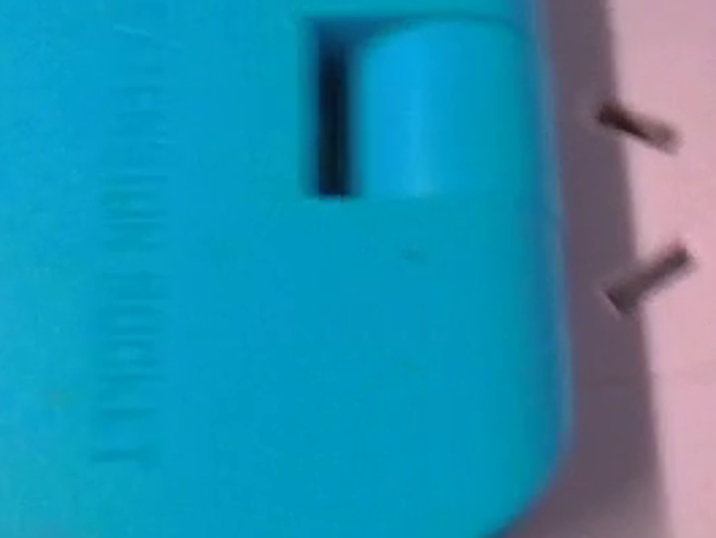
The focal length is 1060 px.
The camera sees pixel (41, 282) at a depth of 0.069m.
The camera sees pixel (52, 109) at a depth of 0.074m.
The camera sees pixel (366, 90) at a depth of 0.076m.
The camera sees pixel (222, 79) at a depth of 0.074m.
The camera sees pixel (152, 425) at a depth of 0.064m.
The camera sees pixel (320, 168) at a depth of 0.075m.
